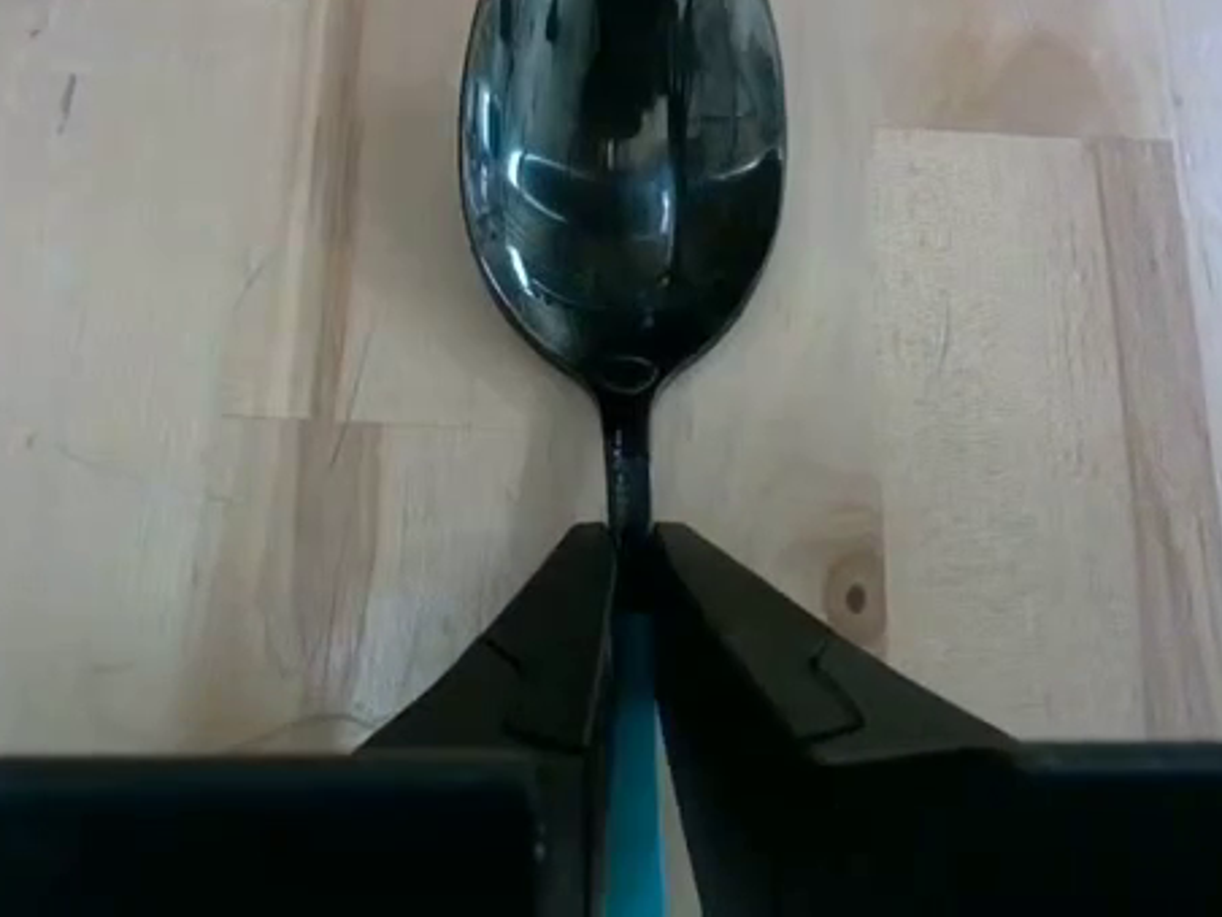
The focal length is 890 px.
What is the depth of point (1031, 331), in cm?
10.9
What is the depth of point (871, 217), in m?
0.112
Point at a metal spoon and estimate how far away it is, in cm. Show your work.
Position in the image: (625, 79)
Endpoints: (474, 246), (769, 246)
Size in pixels = 769 − 474 = 295 px
Physical size ≈ 3.5 cm
Distance from the camera = focal length × physical size / size in pixels = 890 × 3.5 / 295 = 10.6 cm
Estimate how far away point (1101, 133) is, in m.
0.114
